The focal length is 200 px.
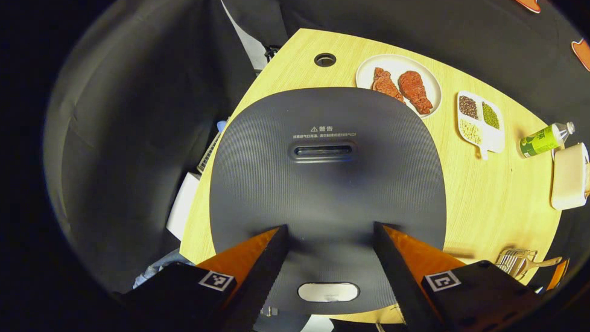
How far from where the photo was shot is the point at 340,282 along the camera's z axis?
0.452 ft

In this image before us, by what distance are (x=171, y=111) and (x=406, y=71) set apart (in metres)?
0.810

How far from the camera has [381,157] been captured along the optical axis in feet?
0.515

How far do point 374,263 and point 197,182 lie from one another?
873mm

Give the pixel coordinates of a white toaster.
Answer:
(570, 174)

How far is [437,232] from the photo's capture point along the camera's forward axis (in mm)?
129

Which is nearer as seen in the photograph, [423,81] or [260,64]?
[423,81]

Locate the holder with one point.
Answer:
(513, 262)

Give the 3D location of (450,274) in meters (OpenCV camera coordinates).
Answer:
(0.072, 0.065, 0.057)

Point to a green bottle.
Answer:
(543,140)

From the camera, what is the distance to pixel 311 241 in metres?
0.153

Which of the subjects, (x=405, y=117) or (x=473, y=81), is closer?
(x=405, y=117)

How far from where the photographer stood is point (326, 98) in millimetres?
184

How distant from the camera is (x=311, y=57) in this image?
1.446ft

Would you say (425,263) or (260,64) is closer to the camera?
(425,263)

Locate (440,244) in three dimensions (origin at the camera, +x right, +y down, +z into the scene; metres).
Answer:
(0.125, 0.086, 0.124)

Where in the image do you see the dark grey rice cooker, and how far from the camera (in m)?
[329, 187], 0.160 m

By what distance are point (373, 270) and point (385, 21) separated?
25.04 inches

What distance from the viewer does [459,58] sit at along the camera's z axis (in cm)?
32.1

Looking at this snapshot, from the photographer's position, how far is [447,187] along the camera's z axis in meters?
0.287

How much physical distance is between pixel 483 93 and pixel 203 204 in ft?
2.602
